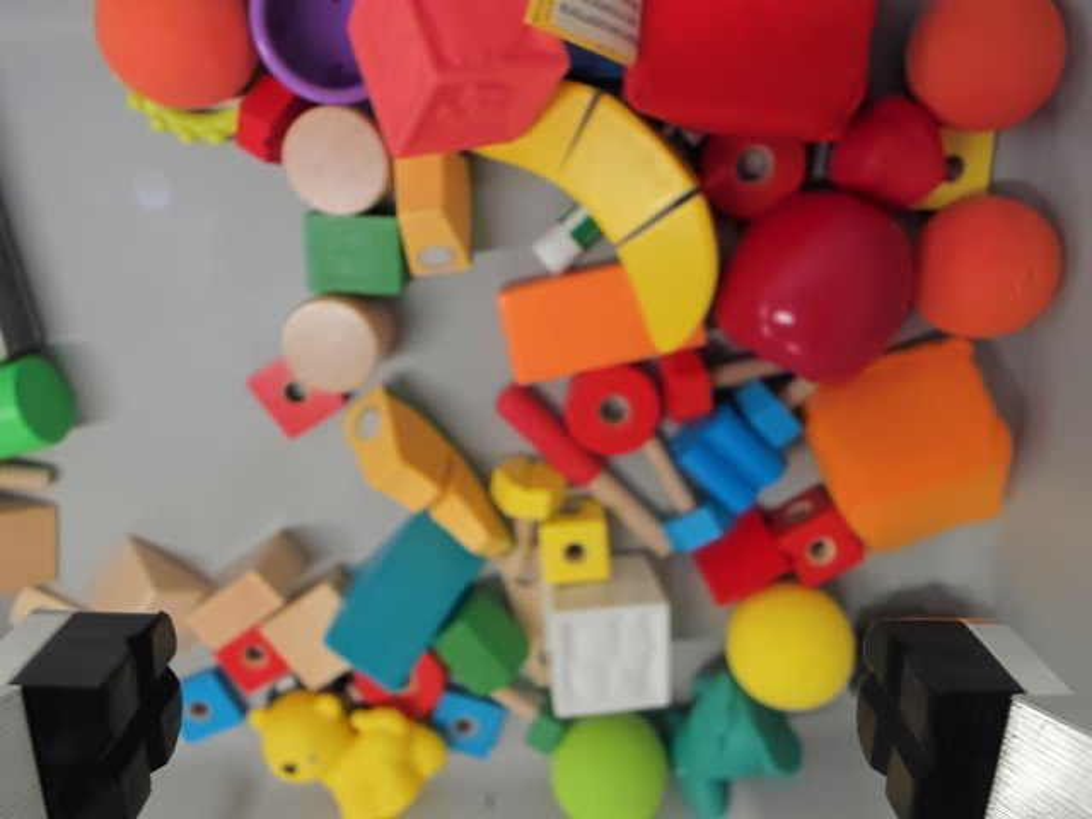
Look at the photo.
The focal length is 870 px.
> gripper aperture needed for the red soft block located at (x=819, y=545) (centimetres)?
3.1 centimeters
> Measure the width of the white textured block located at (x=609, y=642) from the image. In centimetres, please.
5.7 centimeters
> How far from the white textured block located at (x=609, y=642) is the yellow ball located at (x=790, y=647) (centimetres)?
8.5 centimeters
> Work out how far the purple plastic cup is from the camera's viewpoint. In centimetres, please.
36.5 centimeters
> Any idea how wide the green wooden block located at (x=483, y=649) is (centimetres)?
4.1 centimeters
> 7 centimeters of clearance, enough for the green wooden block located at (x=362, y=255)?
yes
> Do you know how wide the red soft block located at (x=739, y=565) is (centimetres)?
3.9 centimeters
